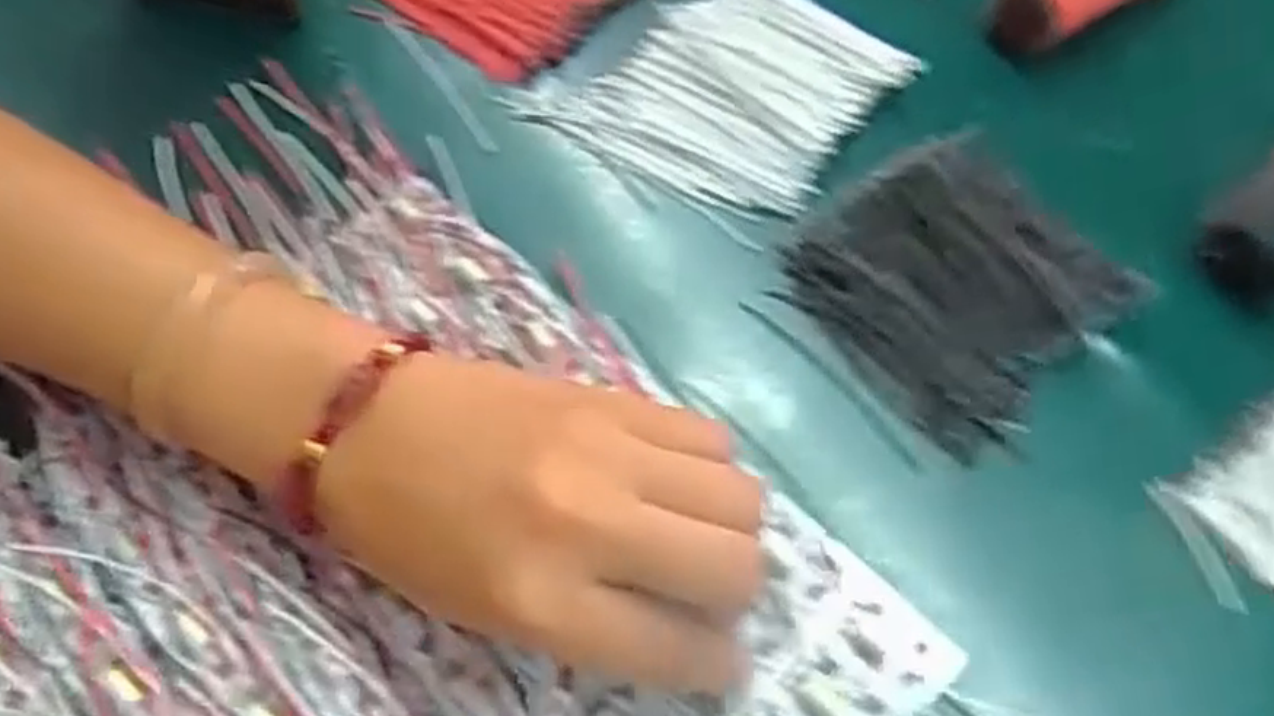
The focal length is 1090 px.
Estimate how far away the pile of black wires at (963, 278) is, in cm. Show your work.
Opposite edges: (810, 214), (1021, 421)
Real size ≈ 10.1 cm
Apparent size = √((1021 - 810)² + (421 - 214)²) = 296 px
Distance from the camera = focal length × real size / apparent size = 1090 × 10.1 / 296 = 37.2 cm
